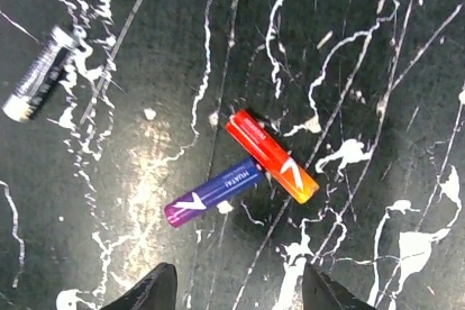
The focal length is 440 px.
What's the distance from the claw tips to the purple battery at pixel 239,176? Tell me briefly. I'd put it at 4.3cm.
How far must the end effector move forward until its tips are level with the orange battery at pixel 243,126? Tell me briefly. Looks like 5.4cm.
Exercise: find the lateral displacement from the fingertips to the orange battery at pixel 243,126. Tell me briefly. 0.1cm to the right, approximately.
